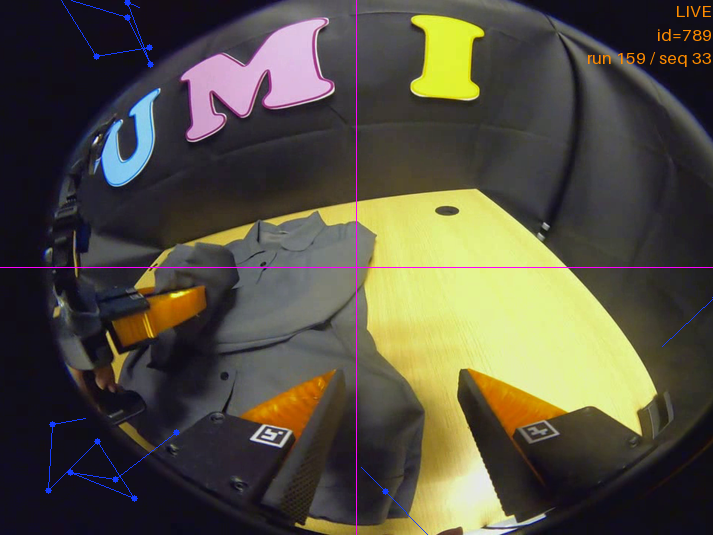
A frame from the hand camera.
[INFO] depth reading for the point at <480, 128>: 46.1 centimetres
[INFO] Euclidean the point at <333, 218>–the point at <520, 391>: 55.0 centimetres
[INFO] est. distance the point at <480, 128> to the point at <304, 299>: 61.4 centimetres
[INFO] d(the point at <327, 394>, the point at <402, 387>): 12.1 centimetres
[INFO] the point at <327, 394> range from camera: 10.9 centimetres
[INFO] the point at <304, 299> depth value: 29.5 centimetres
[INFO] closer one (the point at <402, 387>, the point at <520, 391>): the point at <520, 391>
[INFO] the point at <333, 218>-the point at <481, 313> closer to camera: the point at <481, 313>
